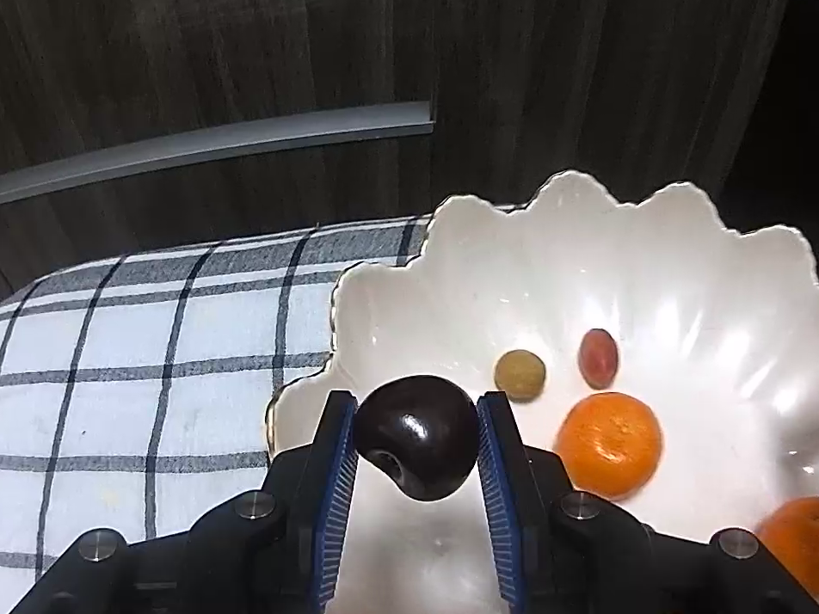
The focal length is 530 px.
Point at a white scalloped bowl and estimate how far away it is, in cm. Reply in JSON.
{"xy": [750, 282], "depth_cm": 23.3}
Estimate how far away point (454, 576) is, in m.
0.183
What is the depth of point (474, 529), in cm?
19.8
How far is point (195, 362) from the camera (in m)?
0.256
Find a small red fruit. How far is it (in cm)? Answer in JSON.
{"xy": [597, 353], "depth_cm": 23.9}
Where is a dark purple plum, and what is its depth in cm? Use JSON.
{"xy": [416, 450], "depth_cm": 10.9}
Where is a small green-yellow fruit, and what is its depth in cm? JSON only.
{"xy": [520, 374], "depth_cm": 23.0}
